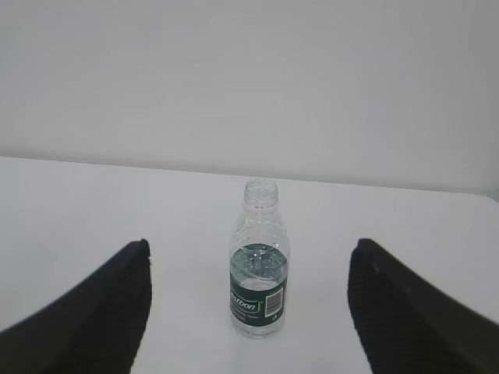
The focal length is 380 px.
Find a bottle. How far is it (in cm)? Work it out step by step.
Location: (259, 241)
Opposite edges: (230, 256), (287, 260)
Apparent span = sqrt((287 - 230)**2 + (260 - 256)**2) = 57 px
Real span ~ 5.3 cm
Depth = focal length * real span / apparent span = 380 * 5.3 / 57 = 35.3 cm
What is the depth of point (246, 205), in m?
0.322
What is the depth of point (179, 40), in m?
0.573
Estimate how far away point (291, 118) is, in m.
0.627
